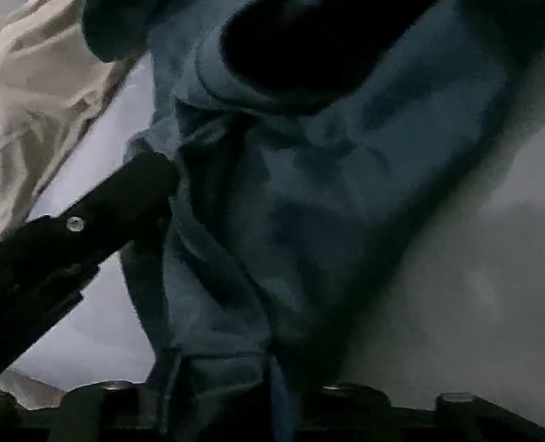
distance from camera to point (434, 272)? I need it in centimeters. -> Roughly 14.8 centimeters.
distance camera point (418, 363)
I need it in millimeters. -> Roughly 144 millimeters.
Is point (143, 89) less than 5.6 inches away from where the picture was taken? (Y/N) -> N.
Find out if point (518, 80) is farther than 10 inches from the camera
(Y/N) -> N.
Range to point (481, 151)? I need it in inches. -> Roughly 5.7 inches.
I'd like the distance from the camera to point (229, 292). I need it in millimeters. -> Roughly 140 millimeters.
